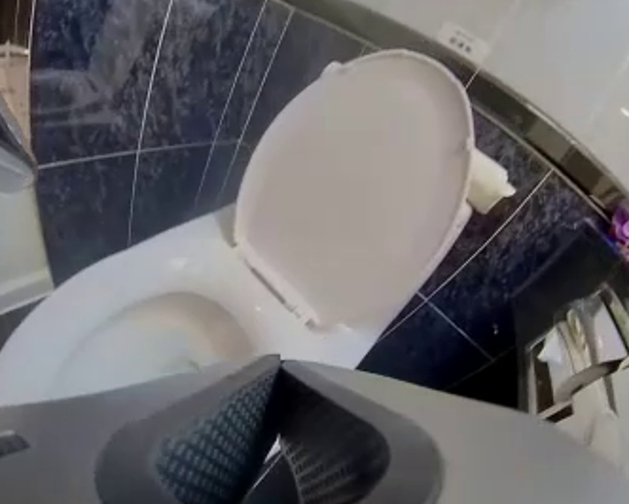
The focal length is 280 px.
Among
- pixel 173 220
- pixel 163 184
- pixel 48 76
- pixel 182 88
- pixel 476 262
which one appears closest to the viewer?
pixel 48 76

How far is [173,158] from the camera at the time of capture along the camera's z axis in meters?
0.652

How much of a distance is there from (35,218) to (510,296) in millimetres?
1060

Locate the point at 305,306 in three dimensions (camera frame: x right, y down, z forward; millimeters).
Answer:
(-14, 96, 510)

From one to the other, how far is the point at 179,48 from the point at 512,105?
0.658m

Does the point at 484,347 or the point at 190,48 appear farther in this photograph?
the point at 484,347

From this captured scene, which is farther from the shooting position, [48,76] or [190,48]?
[190,48]

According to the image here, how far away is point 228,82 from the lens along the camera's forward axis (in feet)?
1.987

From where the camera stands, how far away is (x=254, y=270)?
51.3 cm

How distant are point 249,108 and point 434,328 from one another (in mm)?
780

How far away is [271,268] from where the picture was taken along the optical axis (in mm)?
527

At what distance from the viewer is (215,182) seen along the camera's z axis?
34.33 inches

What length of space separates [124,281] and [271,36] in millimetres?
656

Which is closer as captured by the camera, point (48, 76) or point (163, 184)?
point (48, 76)

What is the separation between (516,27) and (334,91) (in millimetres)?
383

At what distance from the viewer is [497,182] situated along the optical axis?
45.7cm

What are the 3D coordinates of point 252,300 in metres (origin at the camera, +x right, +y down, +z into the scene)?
(-0.103, 0.084, 0.480)

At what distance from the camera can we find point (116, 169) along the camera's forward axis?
534 mm

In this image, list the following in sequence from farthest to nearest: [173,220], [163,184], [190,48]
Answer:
[173,220] > [163,184] > [190,48]

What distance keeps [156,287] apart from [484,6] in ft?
2.588

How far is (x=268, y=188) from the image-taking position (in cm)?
50.4

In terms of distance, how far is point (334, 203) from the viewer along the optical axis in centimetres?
46.6

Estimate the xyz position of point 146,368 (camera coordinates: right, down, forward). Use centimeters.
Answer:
(-31.2, 23.1, 48.1)
